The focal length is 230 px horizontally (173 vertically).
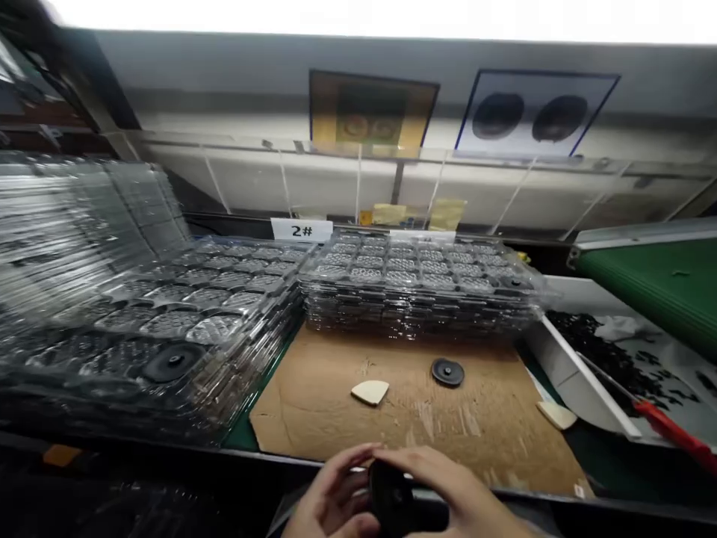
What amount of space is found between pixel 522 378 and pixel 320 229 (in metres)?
0.74

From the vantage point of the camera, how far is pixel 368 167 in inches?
24.84

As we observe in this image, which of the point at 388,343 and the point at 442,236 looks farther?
the point at 442,236

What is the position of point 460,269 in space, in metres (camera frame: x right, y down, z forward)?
(0.235, 0.000, 0.524)

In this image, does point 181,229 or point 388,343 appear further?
point 181,229

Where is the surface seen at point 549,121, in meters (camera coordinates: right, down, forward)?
(0.473, -0.482, 0.548)

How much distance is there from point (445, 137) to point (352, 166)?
0.29 meters

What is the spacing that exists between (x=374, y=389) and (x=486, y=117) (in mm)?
845

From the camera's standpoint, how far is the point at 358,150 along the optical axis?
23.96 inches

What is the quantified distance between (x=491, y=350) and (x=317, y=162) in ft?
2.49

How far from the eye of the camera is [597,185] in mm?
613

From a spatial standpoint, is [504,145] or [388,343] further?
[504,145]

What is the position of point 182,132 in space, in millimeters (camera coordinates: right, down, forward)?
(-473, -489, 640)

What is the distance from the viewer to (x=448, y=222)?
71.6 centimetres

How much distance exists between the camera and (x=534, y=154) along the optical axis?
0.58 meters

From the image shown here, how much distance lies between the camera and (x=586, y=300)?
2.067 ft

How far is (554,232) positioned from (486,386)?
0.64 m

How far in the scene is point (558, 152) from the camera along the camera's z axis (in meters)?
0.58

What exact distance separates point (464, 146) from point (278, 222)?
628 millimetres

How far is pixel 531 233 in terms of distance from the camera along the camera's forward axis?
0.71 meters

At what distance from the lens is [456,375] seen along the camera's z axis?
44.2 cm
